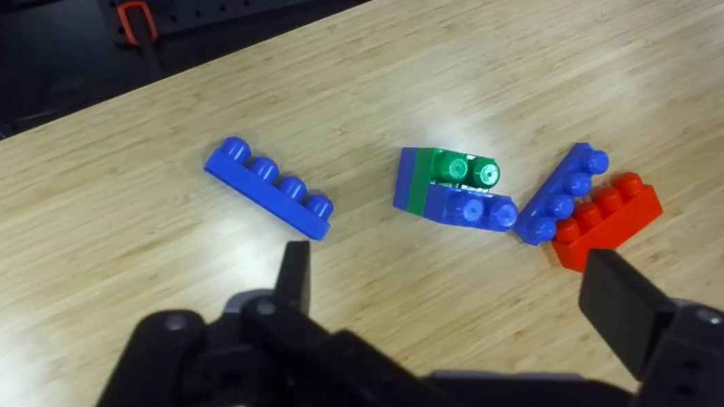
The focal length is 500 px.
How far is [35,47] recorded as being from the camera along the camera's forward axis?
0.486 meters

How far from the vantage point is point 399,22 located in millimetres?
505

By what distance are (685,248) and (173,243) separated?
2.008 feet

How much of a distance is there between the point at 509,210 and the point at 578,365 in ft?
0.992

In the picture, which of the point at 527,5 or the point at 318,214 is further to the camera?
the point at 527,5

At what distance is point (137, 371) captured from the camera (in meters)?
0.091

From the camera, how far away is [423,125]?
0.523 metres

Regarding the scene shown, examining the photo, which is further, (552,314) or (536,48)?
(552,314)

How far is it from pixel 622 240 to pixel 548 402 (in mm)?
551

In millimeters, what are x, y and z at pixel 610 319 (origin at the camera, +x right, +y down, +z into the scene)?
(71, 33, 144)

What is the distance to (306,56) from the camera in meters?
0.486

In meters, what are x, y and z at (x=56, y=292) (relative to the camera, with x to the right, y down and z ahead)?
(-0.273, 0.080, 0.450)

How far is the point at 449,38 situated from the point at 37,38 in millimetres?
406

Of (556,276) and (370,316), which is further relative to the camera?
(556,276)

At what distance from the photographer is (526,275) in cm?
58.1

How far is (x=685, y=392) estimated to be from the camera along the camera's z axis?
0.279ft

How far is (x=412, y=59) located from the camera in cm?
51.3

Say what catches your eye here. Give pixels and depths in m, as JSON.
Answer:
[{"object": "long blue brick", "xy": [562, 193], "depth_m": 0.550}]
